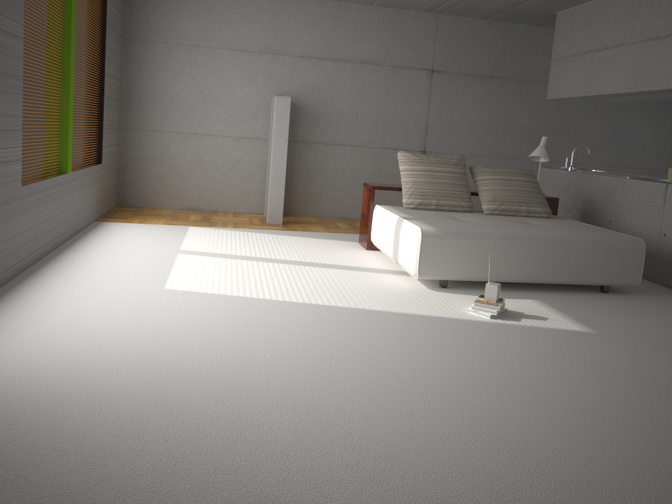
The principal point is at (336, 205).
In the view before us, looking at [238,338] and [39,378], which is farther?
[238,338]

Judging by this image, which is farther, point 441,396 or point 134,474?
point 441,396

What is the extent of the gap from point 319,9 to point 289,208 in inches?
114

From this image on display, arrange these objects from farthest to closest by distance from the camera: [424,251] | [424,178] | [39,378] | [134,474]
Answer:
[424,178] → [424,251] → [39,378] → [134,474]

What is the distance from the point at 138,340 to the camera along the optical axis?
3.26 meters

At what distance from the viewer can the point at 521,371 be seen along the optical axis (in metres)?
3.26

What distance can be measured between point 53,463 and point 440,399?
5.53ft

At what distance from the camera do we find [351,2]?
8.38 meters

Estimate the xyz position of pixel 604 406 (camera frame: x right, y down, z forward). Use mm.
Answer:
(1337, 1000, 2886)

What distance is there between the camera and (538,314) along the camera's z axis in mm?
4419

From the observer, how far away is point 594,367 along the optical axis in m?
3.40

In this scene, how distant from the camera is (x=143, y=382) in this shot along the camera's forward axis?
274 centimetres

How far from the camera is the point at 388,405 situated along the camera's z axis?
106 inches

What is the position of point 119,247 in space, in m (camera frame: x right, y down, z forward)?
(-2.08, 0.40, 5.58)

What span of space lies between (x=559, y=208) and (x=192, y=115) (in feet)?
17.0

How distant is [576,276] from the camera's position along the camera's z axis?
5.12m

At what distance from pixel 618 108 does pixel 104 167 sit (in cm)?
782

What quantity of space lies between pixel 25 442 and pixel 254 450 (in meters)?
0.85

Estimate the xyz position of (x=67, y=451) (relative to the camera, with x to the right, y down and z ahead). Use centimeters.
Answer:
(-98, 90, 213)

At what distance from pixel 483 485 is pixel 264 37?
717cm

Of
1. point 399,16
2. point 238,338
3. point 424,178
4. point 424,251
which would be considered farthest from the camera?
point 399,16

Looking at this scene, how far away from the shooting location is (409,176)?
6.22 m
